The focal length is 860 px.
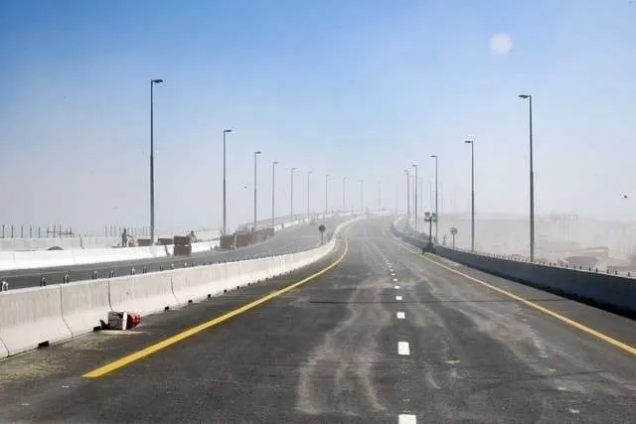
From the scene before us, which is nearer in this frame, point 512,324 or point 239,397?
point 239,397

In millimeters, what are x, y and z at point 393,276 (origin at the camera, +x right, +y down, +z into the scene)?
(3652, 3144, 41781)

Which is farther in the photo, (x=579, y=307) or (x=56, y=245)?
(x=56, y=245)

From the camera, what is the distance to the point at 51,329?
45.9 feet

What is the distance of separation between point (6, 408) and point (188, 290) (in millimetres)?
15527

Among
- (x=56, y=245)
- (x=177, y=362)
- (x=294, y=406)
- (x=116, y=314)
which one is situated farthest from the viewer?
(x=56, y=245)

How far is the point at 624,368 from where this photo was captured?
459 inches

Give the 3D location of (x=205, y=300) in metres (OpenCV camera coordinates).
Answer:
(-3.33, 2.61, 25.36)

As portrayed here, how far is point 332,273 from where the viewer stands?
4547cm

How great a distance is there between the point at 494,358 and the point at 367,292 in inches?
665

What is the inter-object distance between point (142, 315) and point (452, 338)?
7.26 m

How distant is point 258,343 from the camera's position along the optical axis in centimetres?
1445

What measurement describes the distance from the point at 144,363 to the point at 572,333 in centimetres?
853

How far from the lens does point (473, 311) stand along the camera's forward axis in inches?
846

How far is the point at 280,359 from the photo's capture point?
1234 centimetres

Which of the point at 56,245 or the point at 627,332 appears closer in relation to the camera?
the point at 627,332

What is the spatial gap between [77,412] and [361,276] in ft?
111

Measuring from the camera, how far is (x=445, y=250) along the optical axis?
254ft

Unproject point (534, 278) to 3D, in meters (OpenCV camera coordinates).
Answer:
(9.10, 2.80, 36.12)

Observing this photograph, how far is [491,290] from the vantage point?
30.8 metres

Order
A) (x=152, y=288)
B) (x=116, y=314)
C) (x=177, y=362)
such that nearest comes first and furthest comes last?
(x=177, y=362)
(x=116, y=314)
(x=152, y=288)

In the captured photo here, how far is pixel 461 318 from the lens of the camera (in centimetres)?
1942

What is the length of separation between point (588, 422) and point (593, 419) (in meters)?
0.17
